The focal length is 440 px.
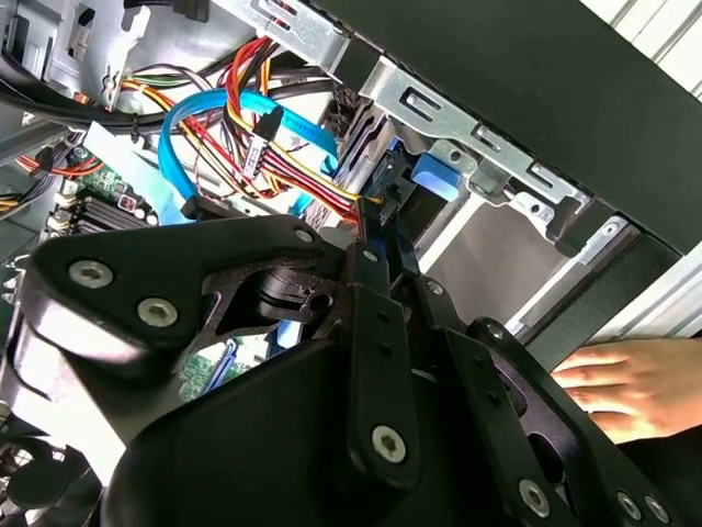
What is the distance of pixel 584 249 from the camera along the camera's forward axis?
0.153 meters

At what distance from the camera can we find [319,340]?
89mm

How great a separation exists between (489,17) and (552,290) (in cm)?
9.8

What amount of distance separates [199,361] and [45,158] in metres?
0.207

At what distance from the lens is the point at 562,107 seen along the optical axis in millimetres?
123

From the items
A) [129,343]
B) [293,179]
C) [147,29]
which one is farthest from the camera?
[147,29]

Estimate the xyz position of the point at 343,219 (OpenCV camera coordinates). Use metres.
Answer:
(-0.002, -0.016, 0.159)

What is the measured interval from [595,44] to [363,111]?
138 mm

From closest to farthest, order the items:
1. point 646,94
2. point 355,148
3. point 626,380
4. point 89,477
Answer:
point 646,94
point 355,148
point 89,477
point 626,380

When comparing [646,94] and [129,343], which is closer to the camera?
[129,343]

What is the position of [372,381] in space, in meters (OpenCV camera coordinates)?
(0.004, 0.020, 0.074)

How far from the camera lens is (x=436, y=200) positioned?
0.159 metres

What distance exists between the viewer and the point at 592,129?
0.126 m

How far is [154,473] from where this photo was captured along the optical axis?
0.053 metres

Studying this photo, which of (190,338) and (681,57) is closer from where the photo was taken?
(190,338)

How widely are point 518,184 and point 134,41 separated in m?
0.197

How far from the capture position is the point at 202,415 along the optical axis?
63 mm

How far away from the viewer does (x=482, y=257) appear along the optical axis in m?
0.253

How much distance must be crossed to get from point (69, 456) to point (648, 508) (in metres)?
0.401

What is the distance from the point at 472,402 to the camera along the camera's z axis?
0.081 m

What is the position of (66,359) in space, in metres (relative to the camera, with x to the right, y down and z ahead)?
(-0.043, 0.015, 0.066)

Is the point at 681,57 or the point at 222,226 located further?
the point at 681,57
